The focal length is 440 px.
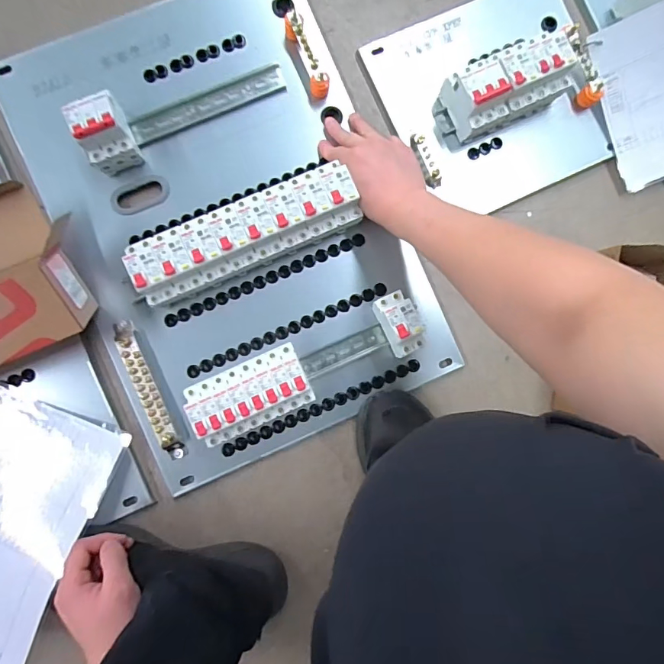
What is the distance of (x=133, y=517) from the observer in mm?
562

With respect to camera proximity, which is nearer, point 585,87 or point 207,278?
point 207,278

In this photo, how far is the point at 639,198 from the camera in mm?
621

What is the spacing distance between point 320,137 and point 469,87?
0.646 feet

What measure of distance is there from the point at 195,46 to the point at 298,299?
0.37 meters

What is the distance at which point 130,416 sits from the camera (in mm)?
573

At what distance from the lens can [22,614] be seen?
0.51 metres

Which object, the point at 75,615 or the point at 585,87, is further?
the point at 585,87

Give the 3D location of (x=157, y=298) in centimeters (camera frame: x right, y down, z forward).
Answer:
(-21.0, -4.0, 52.8)

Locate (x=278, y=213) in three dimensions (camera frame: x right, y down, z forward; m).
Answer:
(-0.063, -0.140, 0.515)

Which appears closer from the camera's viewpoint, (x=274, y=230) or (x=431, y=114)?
(x=274, y=230)

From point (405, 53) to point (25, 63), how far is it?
1.657 feet

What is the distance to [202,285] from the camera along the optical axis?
20.98 inches

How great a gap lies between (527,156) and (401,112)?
185 millimetres

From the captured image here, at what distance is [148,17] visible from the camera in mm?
588

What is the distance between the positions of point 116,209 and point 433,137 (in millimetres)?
437

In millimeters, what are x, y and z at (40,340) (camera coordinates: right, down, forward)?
(-323, 10, 485)

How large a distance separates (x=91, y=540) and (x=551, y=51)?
0.78 metres

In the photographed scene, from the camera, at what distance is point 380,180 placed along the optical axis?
0.50 m

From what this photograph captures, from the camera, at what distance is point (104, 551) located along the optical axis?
46.4cm

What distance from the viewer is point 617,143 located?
1.998 ft
